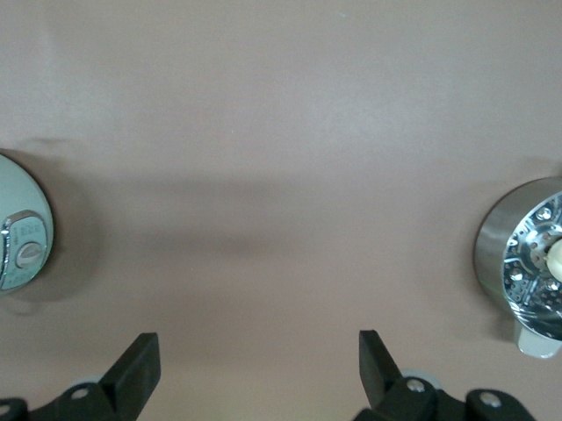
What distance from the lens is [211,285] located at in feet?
1.908

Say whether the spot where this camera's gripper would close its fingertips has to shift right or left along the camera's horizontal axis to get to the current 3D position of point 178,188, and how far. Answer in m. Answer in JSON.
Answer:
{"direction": "left", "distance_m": 0.159}

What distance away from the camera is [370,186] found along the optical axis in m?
0.534

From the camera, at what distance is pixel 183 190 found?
55.2 cm

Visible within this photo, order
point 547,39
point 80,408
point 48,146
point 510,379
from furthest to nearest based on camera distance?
point 510,379
point 48,146
point 547,39
point 80,408

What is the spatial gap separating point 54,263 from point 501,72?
786 millimetres

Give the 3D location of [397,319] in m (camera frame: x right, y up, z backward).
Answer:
(0.194, -0.184, -0.576)

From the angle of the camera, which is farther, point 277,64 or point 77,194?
point 77,194

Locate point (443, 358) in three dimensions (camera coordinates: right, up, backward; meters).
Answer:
(0.279, -0.255, -0.585)

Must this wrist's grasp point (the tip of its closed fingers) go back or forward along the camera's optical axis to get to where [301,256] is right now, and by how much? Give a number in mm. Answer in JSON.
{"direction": "forward", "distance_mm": 398}

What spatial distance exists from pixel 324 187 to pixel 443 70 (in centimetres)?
24.3

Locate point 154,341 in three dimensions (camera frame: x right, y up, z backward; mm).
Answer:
(-56, -57, -148)

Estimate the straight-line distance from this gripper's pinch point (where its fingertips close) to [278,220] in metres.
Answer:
0.391

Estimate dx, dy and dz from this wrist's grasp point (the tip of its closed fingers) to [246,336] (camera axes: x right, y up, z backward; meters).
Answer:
(-0.054, -0.160, -0.433)

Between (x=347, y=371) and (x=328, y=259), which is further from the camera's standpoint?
(x=347, y=371)

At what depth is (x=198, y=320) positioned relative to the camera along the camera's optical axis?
596 mm

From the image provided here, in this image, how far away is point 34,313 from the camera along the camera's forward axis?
61.2 centimetres

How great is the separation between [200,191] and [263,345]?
290mm

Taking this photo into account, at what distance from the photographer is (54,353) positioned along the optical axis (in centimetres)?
62.6

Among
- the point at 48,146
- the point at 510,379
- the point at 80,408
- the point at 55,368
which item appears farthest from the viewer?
the point at 55,368

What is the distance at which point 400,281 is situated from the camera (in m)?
0.563

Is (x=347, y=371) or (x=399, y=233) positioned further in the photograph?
(x=347, y=371)

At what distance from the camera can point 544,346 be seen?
1.651ft

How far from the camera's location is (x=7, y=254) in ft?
1.534

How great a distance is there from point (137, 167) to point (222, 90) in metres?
0.186

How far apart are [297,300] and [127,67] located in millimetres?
460

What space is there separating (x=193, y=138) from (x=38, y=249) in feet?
0.966
